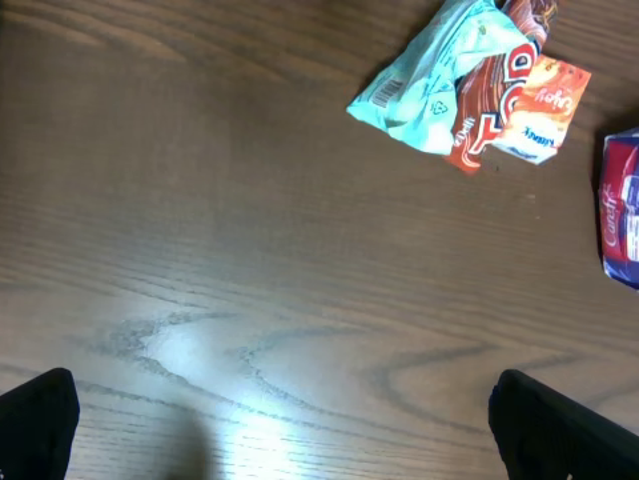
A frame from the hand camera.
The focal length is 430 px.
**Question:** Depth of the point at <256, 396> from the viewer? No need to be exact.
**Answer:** 35 centimeters.

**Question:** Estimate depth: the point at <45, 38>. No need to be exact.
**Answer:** 30 centimeters.

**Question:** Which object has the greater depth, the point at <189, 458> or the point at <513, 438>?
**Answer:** The point at <189, 458>.

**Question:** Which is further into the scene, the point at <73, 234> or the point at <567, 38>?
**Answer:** The point at <567, 38>.

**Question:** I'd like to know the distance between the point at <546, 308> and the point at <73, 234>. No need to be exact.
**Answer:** 39 centimeters.

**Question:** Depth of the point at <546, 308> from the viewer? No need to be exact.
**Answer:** 39 centimeters.

